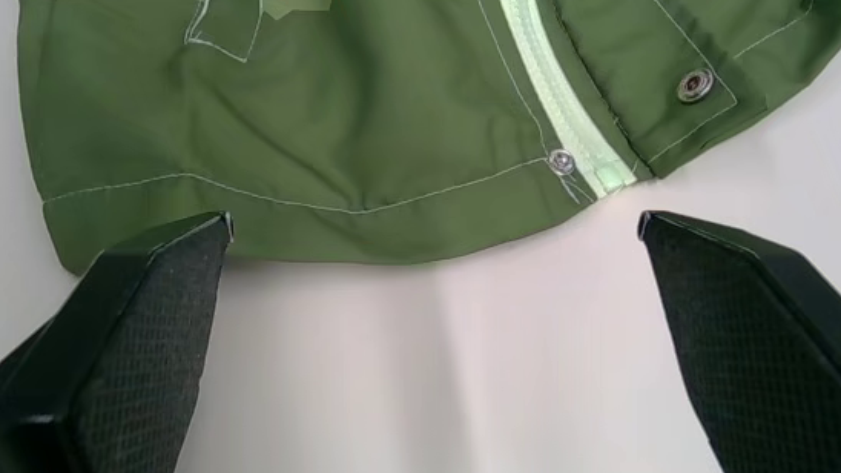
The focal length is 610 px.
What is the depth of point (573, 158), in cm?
20.8
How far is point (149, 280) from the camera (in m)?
0.071
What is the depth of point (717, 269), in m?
0.079
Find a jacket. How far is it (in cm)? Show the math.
Position in the image: (389, 42)
Opposite edges: (19, 47), (838, 47)
Size in the image = 838 - 19 = 819 px
Physical size ≈ 29.3 cm
Depth = focal length * physical size / size in the image = 610 * 29.3 / 819 = 21.8 cm
